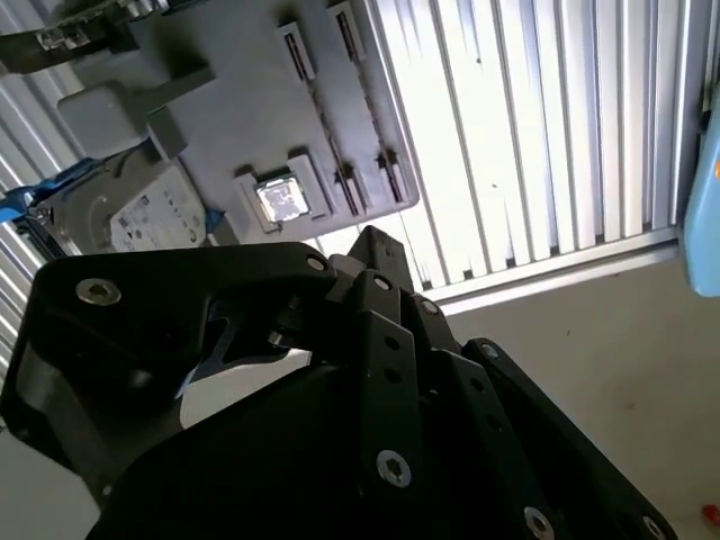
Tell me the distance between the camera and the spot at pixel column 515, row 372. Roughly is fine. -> approx. 109 millimeters
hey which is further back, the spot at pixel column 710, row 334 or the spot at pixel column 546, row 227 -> the spot at pixel column 710, row 334
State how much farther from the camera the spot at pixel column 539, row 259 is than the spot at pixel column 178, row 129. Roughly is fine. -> approx. 69 millimeters
